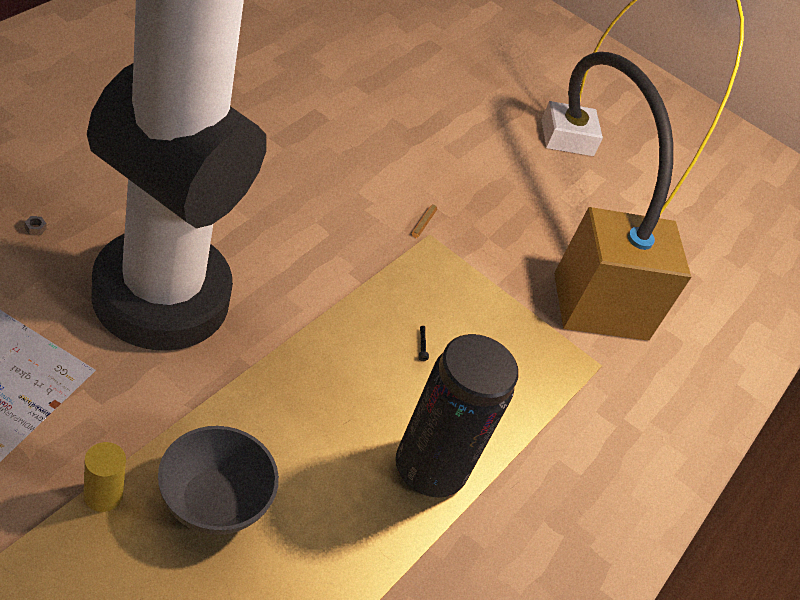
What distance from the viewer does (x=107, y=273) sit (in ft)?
2.937

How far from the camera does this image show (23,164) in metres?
1.001

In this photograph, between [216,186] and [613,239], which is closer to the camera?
[216,186]

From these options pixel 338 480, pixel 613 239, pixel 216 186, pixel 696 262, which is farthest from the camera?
pixel 696 262

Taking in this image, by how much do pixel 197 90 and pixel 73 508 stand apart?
0.323 meters

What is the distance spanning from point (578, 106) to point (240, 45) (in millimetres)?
388

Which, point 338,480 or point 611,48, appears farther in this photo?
point 611,48

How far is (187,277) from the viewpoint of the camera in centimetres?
87.3

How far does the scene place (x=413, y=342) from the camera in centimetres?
97.0

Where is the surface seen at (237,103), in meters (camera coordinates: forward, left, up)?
(1.132, 0.174, 0.211)

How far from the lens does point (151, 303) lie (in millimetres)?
886

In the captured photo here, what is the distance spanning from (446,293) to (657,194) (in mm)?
218

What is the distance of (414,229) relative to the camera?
1.064 m

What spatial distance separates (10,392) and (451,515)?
367mm

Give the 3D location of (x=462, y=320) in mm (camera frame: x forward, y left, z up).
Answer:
(1002, -59, -19)

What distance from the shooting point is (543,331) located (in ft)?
3.340

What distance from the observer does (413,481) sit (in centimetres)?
85.4
